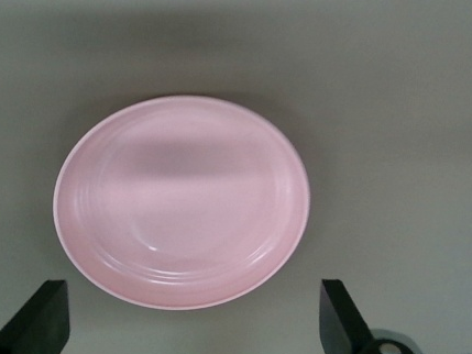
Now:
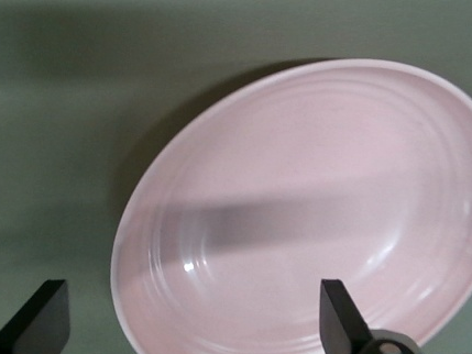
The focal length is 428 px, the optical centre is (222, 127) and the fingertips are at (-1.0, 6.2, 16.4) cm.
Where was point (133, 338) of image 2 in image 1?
[63, 239]
